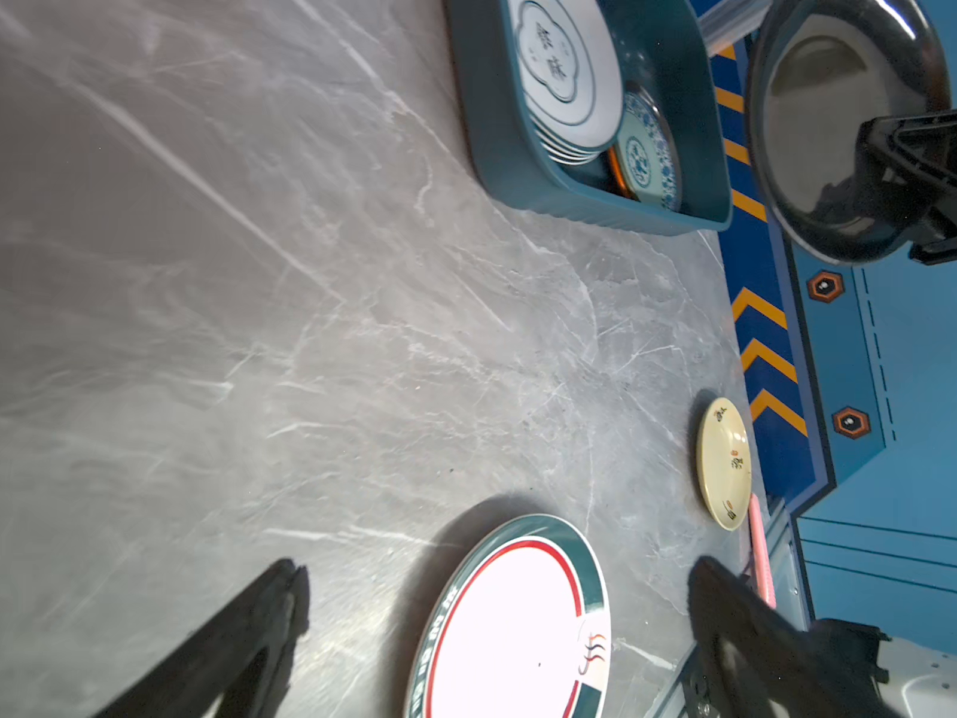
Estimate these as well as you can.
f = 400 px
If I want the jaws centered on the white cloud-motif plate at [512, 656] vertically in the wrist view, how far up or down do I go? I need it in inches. down by 8.4
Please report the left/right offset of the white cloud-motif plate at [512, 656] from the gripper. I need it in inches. right by 0.5
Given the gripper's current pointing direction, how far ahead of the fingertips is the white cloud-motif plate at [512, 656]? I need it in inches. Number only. 3.9
